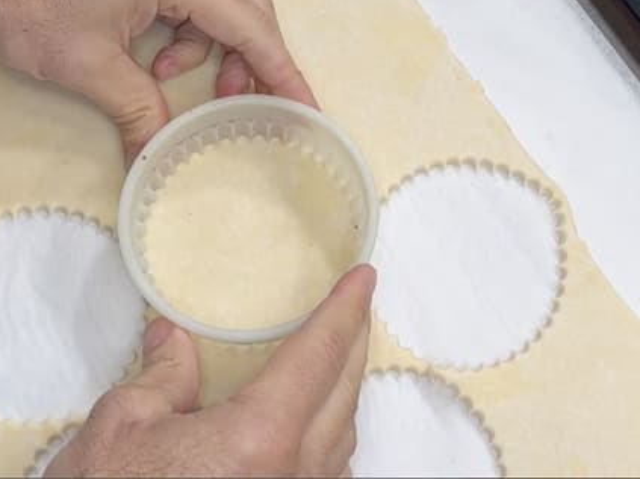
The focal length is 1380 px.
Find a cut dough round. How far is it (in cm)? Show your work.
Position in the image: (248, 234)
Opposite edges: (147, 262), (350, 209)
Size in the image = sqrt((350 - 147)^2 + (262 - 209)^2) = 210 px
True size ≈ 9.2 cm
Depth = focal length * true size / size in the image = 1380 * 9.2 / 210 = 60.5 cm
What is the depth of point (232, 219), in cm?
60.7
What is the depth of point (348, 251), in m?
0.600
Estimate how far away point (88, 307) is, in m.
0.601
